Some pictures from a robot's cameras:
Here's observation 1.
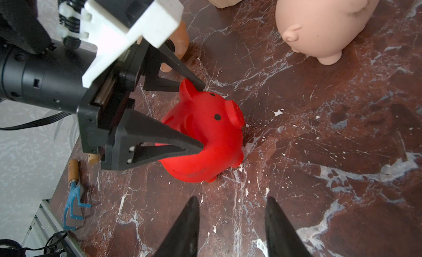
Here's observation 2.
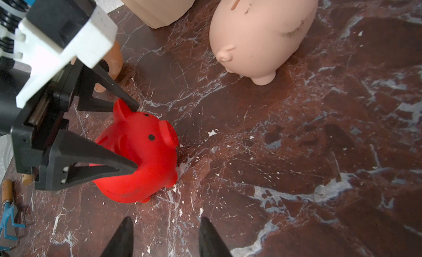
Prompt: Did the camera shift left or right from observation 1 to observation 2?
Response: right

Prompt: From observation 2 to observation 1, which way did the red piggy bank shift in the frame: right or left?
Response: right

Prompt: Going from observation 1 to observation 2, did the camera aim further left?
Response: no

